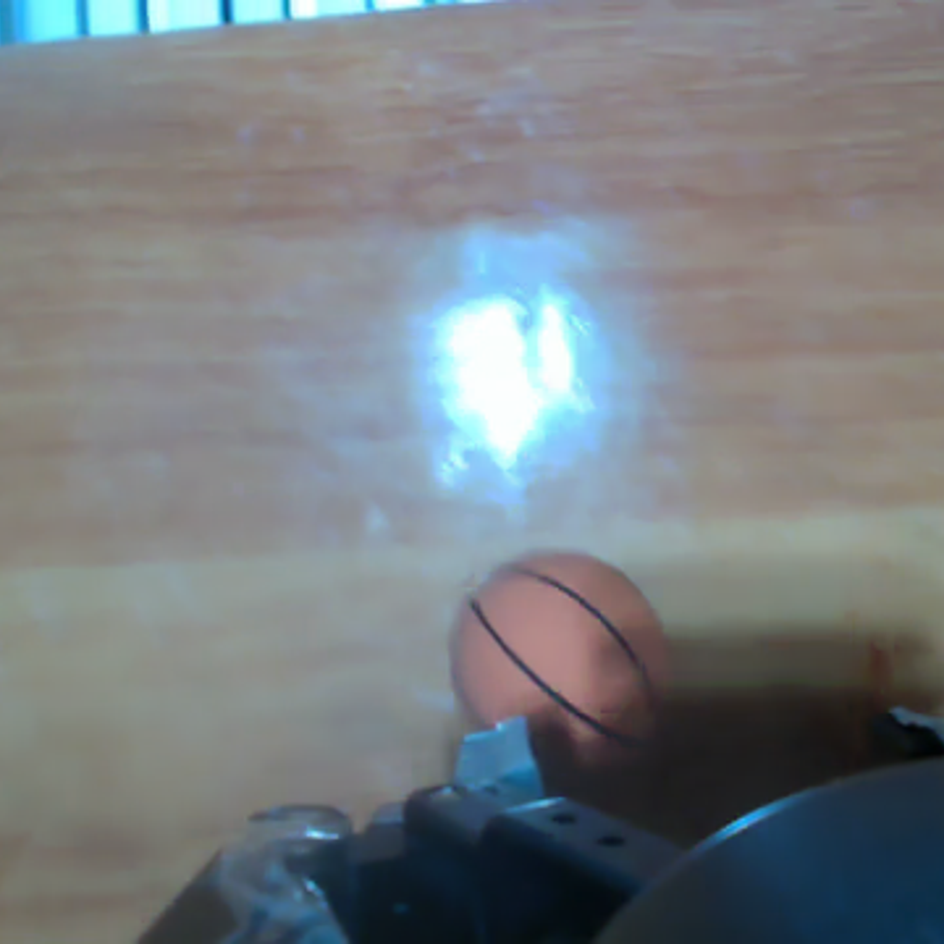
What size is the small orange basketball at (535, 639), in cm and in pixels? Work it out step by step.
Physical size ≈ 6.6 cm
Edges: (460, 612), (662, 686)
Size in the image = √((662 − 460)² + (686 − 612)²) = 215 px
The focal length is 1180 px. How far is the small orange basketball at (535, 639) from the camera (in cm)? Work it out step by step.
Depth = focal length × physical size / size in the image = 1180 × 6.6 / 215 = 36.2 cm
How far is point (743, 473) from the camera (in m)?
0.364
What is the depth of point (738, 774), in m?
0.361
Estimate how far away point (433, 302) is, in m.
0.370
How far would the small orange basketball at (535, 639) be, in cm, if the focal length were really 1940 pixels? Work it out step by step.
Depth = focal length × physical size / size in the image = 1940 × 6.6 / 215 = 59.6 cm
